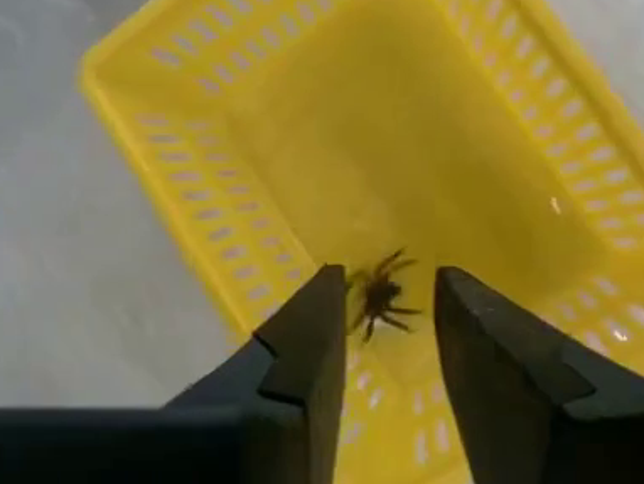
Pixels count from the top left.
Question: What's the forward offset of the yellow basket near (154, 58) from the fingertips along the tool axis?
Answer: 7.6cm.

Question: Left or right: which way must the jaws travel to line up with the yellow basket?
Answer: Left.

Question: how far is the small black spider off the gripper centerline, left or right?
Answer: 0.1cm left.

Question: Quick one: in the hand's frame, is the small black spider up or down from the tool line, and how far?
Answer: 4.4cm down.

